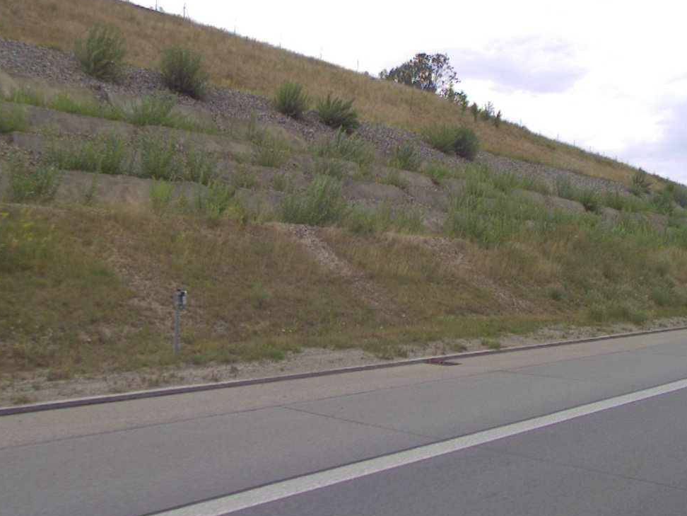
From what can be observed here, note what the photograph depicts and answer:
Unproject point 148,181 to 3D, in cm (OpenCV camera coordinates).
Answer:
(-535, -202, 1896)

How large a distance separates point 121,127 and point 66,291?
1358 centimetres

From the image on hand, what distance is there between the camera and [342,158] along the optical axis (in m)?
28.1

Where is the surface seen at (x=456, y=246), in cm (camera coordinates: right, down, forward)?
(362, -34, 2309)

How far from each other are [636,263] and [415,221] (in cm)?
1055

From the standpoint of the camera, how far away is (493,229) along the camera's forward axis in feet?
82.5

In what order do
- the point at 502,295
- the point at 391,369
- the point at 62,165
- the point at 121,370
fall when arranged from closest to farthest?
the point at 121,370, the point at 391,369, the point at 62,165, the point at 502,295

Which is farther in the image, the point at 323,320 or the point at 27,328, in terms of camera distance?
the point at 323,320

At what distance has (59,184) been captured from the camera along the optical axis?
16234 millimetres

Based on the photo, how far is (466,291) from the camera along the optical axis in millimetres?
19345

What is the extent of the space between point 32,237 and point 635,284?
70.7ft

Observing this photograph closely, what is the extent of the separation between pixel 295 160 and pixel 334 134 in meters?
4.66

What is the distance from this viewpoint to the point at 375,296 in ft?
55.1

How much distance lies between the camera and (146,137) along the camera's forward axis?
19.9m

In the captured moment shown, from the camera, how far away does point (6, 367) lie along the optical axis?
897 cm

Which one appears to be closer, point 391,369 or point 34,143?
point 391,369

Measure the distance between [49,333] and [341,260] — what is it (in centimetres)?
888

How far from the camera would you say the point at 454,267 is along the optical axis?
2098 centimetres

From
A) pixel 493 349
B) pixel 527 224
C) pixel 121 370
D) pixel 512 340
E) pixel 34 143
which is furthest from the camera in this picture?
pixel 527 224

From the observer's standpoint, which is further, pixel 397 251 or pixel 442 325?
pixel 397 251

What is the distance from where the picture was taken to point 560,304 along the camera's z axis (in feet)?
71.9

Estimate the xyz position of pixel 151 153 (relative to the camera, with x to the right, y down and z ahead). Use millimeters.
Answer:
(-5507, -2890, 19762)

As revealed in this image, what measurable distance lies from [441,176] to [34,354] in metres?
30.3
